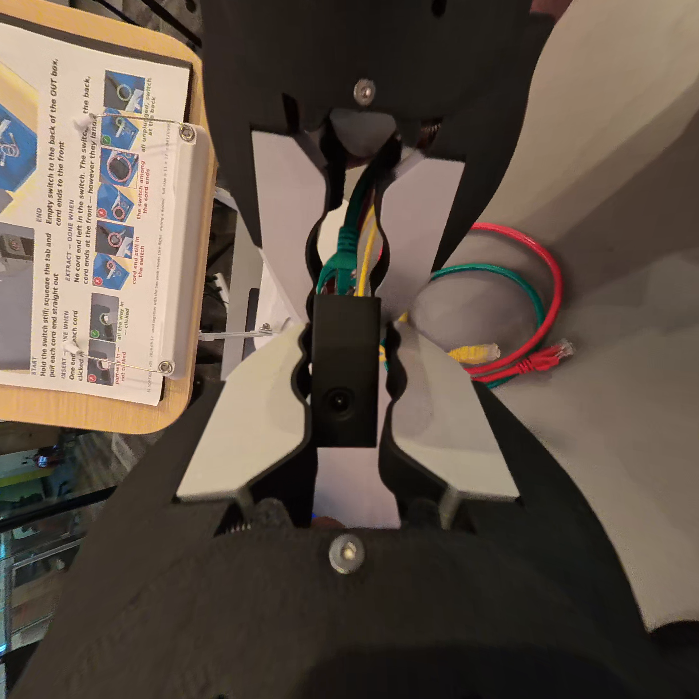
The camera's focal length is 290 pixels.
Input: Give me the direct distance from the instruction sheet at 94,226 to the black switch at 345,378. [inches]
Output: 11.2 in
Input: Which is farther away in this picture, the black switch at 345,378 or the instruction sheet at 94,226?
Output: The instruction sheet
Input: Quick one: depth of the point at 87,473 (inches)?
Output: 169.5 in
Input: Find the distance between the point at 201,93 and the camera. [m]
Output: 0.243 m
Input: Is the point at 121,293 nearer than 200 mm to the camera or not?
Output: Nope
